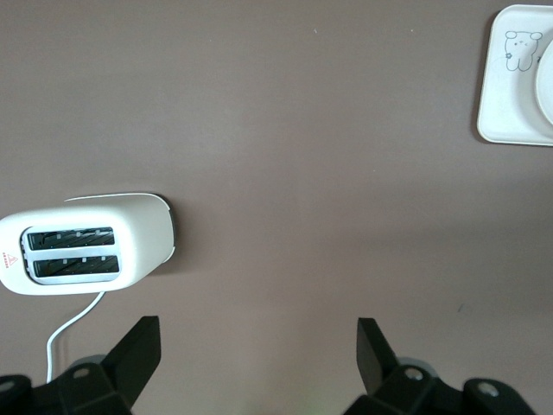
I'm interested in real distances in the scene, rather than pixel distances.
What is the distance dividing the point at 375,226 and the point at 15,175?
680 mm

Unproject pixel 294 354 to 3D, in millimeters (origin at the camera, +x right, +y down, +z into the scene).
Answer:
(30, 286, 664)

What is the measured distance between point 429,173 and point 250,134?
12.94 inches

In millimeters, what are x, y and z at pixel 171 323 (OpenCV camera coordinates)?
(-214, 224, 663)

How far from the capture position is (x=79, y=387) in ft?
0.325

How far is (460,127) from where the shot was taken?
0.586 m

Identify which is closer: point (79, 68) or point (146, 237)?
point (146, 237)

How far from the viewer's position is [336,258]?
24.82 inches

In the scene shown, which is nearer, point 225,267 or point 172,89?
point 172,89

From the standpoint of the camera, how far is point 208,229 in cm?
63.0

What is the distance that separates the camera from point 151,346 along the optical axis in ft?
0.472

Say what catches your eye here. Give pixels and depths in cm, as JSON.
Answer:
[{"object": "tray", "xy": [509, 95], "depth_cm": 57.2}, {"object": "cream toaster", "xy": [87, 251], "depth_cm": 49.4}]

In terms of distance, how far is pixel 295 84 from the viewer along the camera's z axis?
1.914ft

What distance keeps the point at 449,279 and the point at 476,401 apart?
60.7 cm

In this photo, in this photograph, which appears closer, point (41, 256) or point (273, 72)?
point (41, 256)

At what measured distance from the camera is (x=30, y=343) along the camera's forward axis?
2.224ft

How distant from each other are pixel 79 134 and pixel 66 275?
0.264 metres

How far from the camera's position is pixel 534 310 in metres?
0.633
